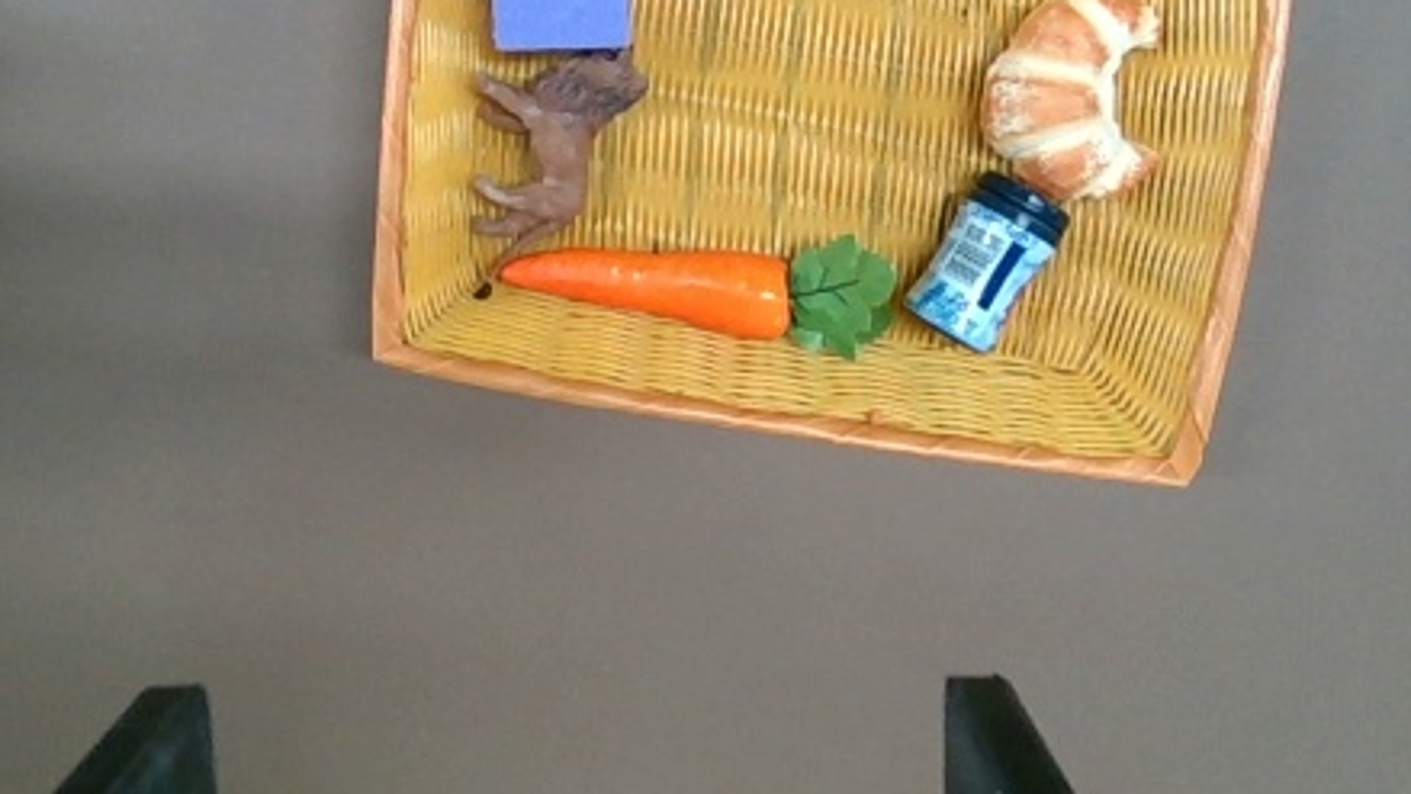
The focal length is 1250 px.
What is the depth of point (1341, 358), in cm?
63.4
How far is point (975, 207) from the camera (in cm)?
59.2
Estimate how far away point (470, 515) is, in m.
0.646
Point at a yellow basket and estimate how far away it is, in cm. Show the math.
Location: (438, 85)
Edge pixels: (389, 47), (1260, 181)
Size in pixels = sqrt((1260 - 389)^2 + (181 - 47)^2) = 881 px
Physical size ≈ 39.6 cm
Depth = focal length * physical size / size in pixels = 1250 * 39.6 / 881 = 56.2 cm
